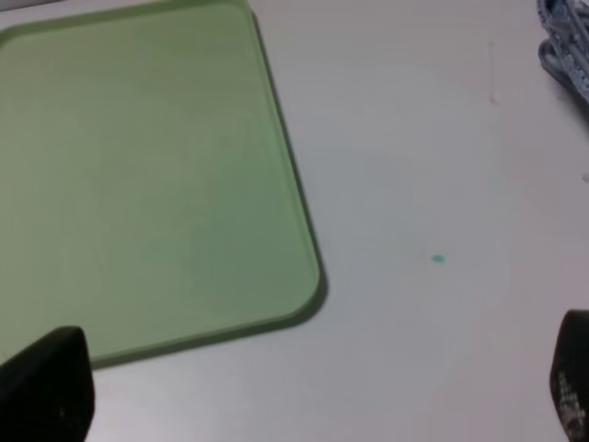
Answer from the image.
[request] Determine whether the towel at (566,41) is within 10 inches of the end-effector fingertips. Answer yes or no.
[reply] no
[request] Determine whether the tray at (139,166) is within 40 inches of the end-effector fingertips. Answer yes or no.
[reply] yes
